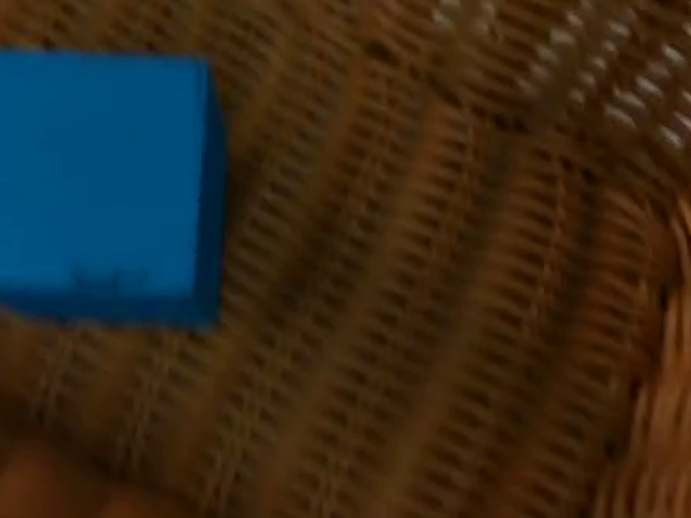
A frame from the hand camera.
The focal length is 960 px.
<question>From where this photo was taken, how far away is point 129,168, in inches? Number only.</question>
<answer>8.1</answer>
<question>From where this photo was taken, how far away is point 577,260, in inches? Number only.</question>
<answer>10.3</answer>
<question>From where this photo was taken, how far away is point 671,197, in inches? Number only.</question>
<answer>10.5</answer>
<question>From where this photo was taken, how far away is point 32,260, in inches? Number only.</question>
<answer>7.9</answer>
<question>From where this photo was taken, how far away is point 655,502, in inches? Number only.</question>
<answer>9.0</answer>
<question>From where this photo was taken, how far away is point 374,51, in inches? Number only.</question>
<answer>10.8</answer>
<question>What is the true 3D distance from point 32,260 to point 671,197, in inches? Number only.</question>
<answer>6.5</answer>
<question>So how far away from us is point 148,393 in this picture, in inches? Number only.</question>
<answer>9.7</answer>
